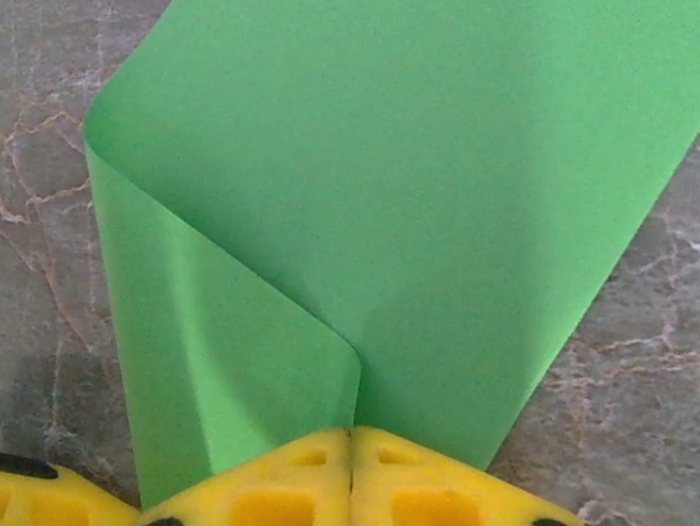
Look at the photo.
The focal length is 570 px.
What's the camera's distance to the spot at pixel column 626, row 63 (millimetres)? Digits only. 82
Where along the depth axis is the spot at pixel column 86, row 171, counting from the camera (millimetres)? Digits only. 122
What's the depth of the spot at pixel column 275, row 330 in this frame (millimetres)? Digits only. 101
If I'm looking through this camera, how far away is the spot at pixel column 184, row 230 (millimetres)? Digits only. 109
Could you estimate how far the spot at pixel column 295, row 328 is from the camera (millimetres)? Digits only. 99
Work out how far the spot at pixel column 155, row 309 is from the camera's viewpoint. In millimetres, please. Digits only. 110
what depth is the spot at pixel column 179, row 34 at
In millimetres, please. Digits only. 114
